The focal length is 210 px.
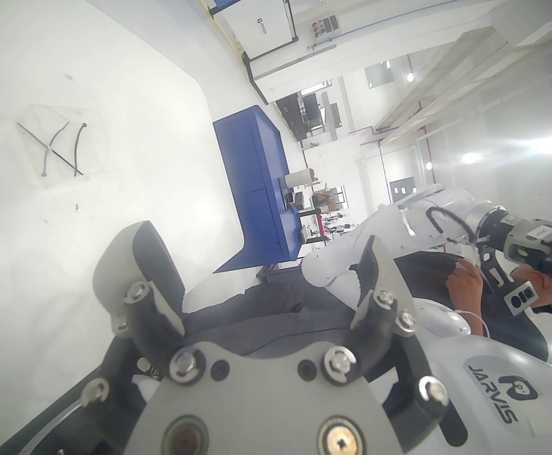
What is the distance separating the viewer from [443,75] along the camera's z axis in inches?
182.30

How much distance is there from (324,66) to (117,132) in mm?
5066

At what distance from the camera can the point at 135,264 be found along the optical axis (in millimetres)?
82

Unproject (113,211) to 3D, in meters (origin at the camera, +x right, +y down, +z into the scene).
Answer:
(-0.253, -0.026, 0.327)

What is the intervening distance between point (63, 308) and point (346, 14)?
5.405 meters

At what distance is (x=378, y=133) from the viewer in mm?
6628

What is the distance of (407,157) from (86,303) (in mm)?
8129

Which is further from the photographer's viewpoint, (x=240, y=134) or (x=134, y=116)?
(x=240, y=134)

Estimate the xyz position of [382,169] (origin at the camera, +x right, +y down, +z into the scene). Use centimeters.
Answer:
(373.1, -186.8, 664.3)

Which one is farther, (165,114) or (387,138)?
(387,138)

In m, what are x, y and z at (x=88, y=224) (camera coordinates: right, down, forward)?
(-0.260, -0.004, 0.286)

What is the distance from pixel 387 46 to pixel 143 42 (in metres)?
5.115

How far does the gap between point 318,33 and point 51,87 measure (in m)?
5.030

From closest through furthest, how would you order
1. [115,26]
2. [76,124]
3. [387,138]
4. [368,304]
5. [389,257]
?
[368,304] → [389,257] → [76,124] → [115,26] → [387,138]

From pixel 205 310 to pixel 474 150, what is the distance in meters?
6.750

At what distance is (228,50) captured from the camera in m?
3.349

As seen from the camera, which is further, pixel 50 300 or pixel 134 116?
pixel 134 116

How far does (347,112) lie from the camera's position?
6.311 meters

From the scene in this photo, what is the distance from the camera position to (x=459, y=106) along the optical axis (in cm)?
475.5

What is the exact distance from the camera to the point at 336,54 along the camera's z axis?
12.595 feet

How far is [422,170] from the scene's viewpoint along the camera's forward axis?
20.550 ft

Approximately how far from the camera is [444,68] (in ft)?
14.570

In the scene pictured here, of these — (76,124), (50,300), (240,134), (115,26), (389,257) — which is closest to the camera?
(389,257)
